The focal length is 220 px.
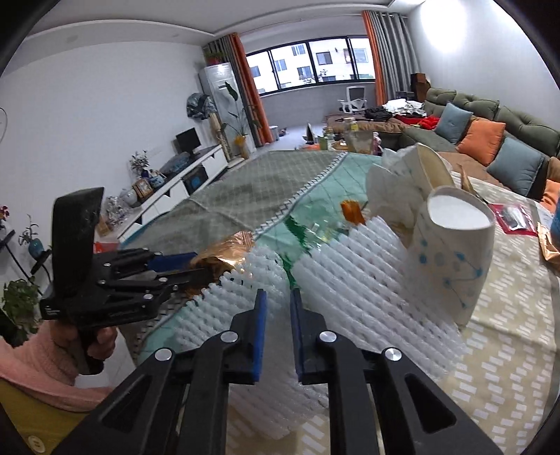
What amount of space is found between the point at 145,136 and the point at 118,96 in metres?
0.612

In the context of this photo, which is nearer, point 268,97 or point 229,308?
point 229,308

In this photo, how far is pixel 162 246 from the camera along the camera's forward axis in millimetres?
274

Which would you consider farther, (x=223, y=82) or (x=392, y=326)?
(x=223, y=82)

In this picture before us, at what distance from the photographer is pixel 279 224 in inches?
10.14

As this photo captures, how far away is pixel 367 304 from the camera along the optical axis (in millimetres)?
113

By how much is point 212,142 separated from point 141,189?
67.95 inches

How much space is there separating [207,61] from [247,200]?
3940 millimetres

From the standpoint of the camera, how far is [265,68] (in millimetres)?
3506

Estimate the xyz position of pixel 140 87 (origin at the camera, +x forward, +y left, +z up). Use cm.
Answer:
(162.5, 157.8, 177.4)

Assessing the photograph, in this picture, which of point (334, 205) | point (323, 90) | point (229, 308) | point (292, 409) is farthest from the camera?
point (323, 90)

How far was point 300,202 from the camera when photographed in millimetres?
282

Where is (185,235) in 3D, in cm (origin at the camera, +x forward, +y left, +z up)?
(28.0, 12.6, 0.7)

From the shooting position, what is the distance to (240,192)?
0.339m

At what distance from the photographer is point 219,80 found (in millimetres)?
2595

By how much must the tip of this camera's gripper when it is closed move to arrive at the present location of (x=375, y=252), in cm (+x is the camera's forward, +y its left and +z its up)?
(0.1, -6.4, 2.9)

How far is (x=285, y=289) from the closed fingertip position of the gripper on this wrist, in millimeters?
8

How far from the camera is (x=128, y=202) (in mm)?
1598

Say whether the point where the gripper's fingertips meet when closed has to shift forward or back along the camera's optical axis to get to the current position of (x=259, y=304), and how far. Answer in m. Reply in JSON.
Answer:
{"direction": "back", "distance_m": 0.026}

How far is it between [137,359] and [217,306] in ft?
0.376

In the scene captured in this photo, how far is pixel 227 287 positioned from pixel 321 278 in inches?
2.56

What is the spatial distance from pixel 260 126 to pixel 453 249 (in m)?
3.851

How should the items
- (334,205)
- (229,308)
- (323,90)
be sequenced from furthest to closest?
(323,90), (334,205), (229,308)

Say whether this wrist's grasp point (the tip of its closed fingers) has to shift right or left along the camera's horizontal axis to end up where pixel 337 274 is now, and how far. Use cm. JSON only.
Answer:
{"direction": "right", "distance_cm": 3.6}

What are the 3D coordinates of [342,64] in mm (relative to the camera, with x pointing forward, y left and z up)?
(3190, -1385, 3662)

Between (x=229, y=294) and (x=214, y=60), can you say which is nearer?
(x=229, y=294)

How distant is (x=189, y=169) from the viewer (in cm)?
213.3
